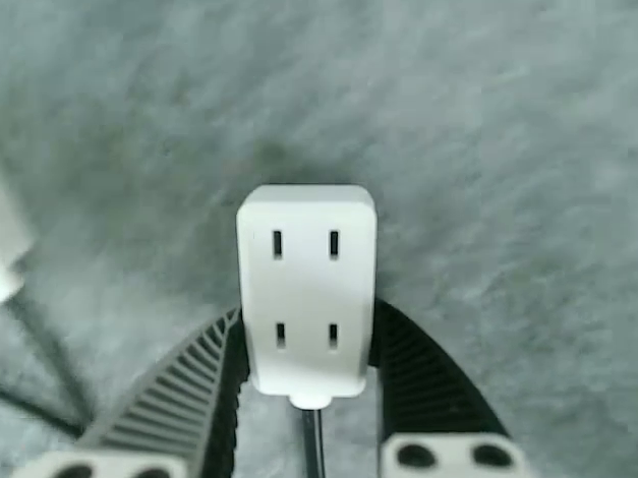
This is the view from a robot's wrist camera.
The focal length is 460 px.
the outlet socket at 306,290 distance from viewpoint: 10.9 cm
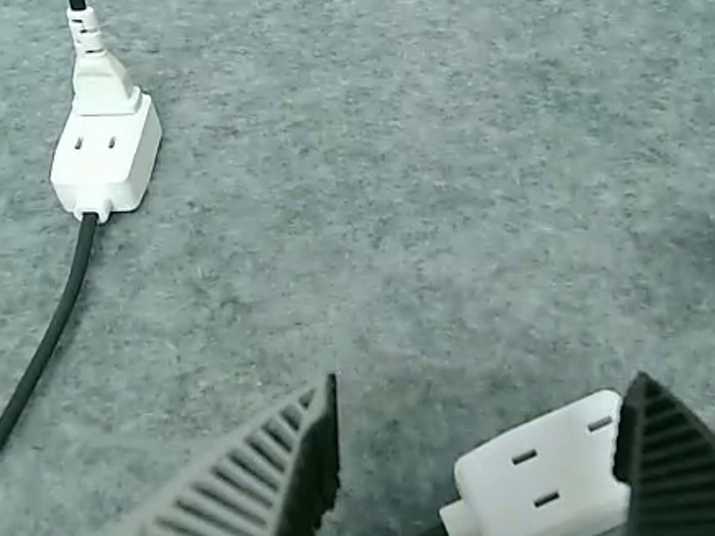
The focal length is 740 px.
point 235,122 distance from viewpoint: 26.7 cm
